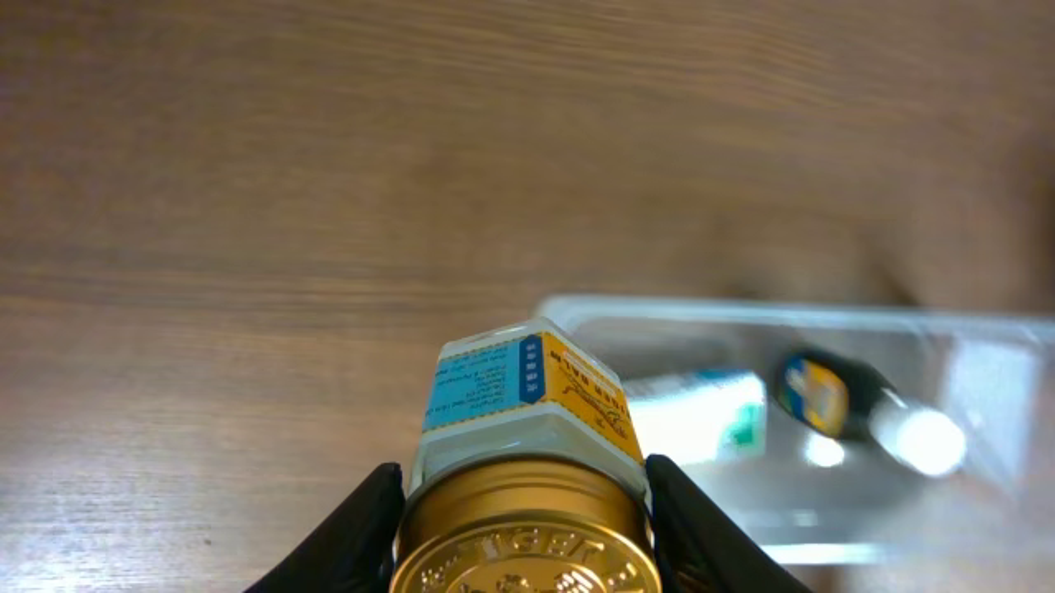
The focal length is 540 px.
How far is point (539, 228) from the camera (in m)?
0.35
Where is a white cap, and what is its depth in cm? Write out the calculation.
Pixel: (920, 437)
Edges: (904, 463), (931, 409)
Apparent size = √((931 − 904)² + (463 − 409)²) = 60 px
Actual size ≈ 3.0 cm
Distance = focal length × actual size ÷ apparent size = 540 × 3.0 ÷ 60 = 27.0 cm
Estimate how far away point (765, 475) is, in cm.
38.8
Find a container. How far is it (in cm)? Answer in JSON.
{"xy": [833, 508], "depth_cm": 39.8}
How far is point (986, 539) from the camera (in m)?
0.42
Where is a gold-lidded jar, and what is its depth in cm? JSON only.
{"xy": [521, 526], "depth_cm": 6.9}
